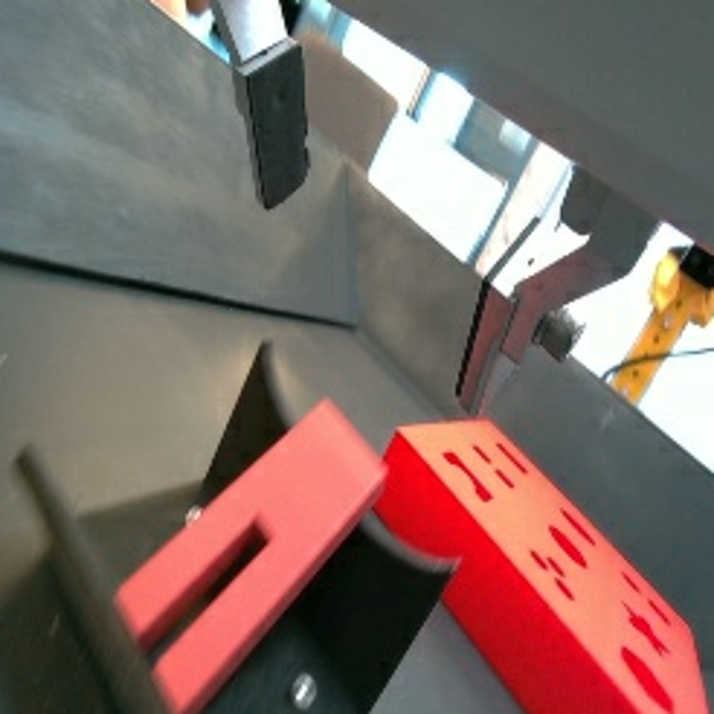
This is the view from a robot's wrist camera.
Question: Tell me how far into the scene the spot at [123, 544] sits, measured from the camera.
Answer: approximately 183 millimetres

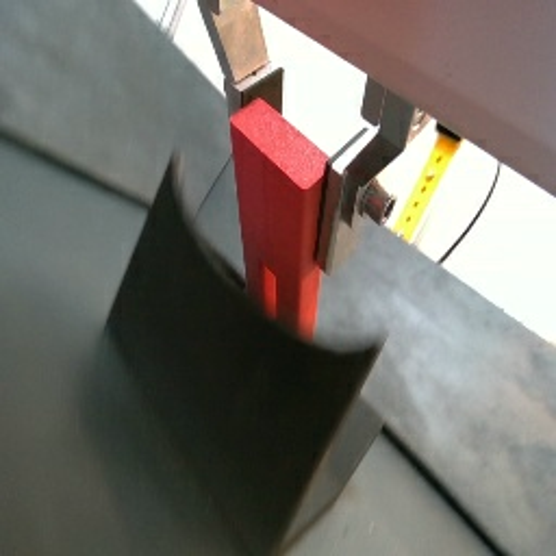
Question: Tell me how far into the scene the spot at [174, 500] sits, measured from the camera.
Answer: approximately 122 millimetres

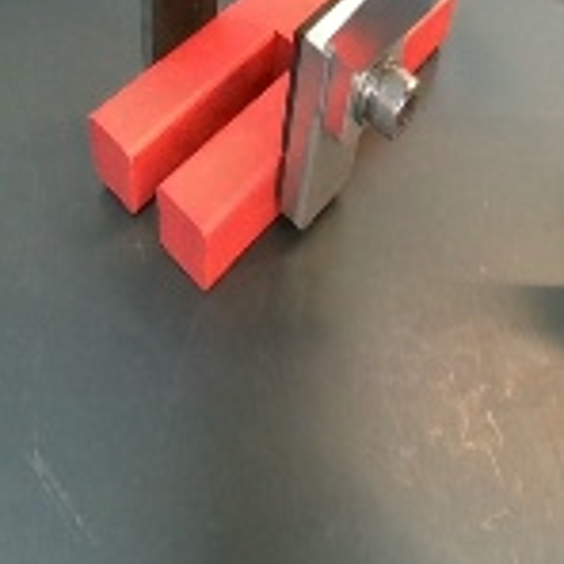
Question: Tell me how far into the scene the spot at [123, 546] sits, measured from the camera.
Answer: approximately 105 millimetres

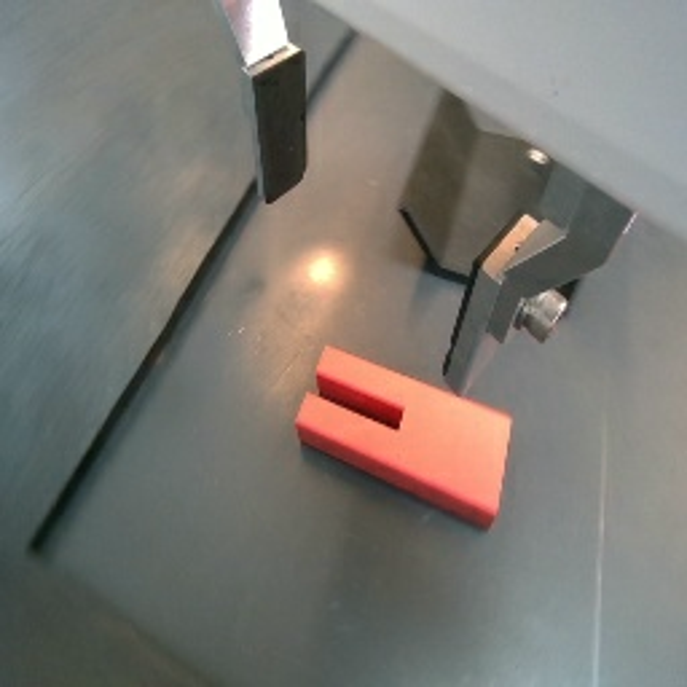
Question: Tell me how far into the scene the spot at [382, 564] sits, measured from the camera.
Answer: approximately 194 millimetres

